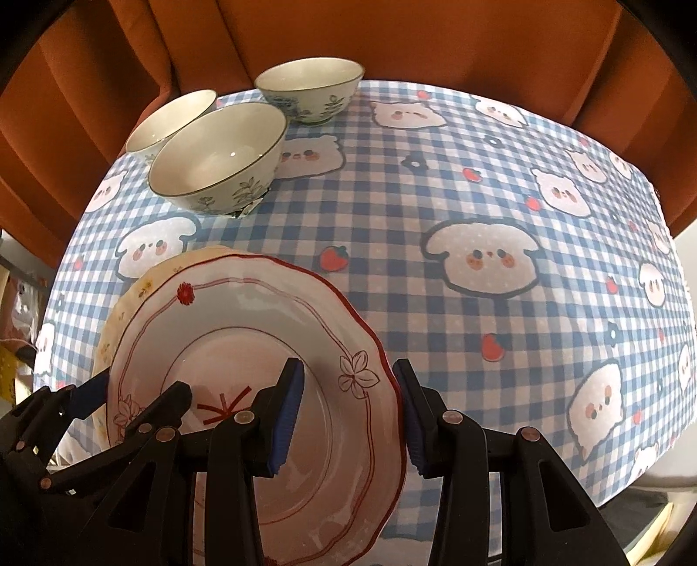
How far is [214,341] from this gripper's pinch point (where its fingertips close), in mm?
81

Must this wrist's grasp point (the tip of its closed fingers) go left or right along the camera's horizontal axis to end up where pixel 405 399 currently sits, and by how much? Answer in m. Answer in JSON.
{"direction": "right", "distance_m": 0.021}

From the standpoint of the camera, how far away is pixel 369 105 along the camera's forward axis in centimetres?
29.8

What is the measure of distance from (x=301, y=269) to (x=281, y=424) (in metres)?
0.07

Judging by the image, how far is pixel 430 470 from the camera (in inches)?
2.55

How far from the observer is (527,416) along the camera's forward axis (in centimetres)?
15.9

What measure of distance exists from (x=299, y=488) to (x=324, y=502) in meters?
0.02

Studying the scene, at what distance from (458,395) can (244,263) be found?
6.39 inches

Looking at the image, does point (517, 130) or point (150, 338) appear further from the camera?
point (517, 130)

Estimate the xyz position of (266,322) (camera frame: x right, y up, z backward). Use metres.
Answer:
(-0.043, -0.013, -0.139)

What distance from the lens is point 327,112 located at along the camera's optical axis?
244 mm

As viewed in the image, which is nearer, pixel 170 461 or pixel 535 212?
pixel 170 461

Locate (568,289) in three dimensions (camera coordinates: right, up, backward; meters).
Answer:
(0.217, 0.009, -0.196)

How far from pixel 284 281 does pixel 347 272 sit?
83mm

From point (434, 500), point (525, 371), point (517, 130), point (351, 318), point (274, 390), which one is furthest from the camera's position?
point (517, 130)

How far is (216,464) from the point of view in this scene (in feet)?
0.18

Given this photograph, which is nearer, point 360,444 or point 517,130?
point 360,444

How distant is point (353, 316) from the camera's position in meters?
0.12

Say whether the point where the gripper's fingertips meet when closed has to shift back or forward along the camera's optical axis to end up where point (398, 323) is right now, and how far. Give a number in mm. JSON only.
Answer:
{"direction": "forward", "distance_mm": 60}

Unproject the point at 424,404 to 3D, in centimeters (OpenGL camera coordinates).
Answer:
(2.7, -3.6, -8.5)

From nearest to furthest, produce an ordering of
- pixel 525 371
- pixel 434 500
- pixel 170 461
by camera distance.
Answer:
1. pixel 170 461
2. pixel 434 500
3. pixel 525 371

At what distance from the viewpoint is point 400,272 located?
204 millimetres

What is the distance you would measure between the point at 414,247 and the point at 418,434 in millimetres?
164

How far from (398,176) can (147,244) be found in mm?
271

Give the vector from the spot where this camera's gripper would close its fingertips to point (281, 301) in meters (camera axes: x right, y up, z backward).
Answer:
(-0.033, 0.035, -0.001)

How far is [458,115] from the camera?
29.5 centimetres

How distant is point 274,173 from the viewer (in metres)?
0.20
